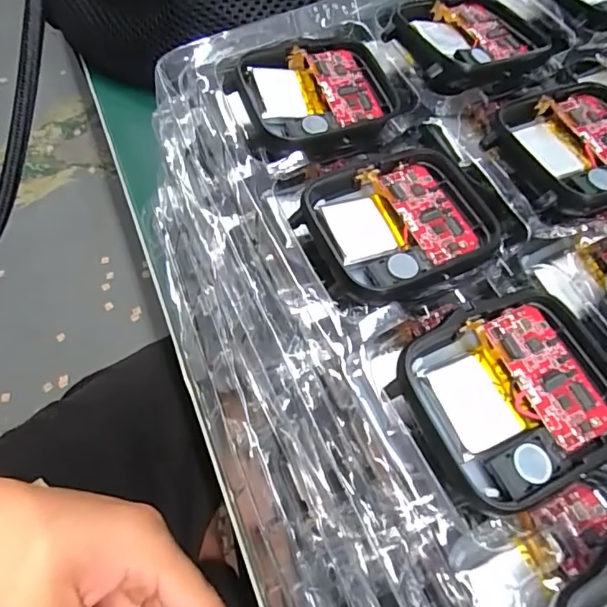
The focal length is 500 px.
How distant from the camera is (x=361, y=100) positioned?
14.3 centimetres

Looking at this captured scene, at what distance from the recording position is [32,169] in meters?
1.086

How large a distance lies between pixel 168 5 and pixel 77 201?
36.01 inches

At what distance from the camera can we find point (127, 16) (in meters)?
0.255

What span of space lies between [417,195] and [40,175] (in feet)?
3.820

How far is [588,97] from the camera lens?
14.0 centimetres

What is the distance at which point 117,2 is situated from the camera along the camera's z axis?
25.7 cm

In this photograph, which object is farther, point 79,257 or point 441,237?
point 79,257

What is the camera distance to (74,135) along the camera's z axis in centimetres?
113.0

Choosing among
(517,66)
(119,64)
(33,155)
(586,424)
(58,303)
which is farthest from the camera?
(33,155)

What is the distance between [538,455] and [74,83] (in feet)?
4.417

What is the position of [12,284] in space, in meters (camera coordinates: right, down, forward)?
(-0.581, -0.040, 0.994)

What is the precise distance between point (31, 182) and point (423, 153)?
114.6cm

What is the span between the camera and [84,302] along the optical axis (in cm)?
100.2

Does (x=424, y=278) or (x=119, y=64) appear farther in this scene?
(x=119, y=64)

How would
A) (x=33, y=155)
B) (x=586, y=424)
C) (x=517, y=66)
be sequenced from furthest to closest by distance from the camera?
(x=33, y=155)
(x=517, y=66)
(x=586, y=424)

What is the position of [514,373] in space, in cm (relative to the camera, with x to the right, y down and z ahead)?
(4.5, 1.5, 10.8)

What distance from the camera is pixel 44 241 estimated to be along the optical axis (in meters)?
1.022

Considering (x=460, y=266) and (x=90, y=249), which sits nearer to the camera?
(x=460, y=266)

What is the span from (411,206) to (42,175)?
45.86 inches

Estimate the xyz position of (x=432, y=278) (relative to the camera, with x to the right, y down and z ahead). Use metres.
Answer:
(0.030, -0.006, 0.116)

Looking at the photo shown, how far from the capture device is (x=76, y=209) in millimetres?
1045
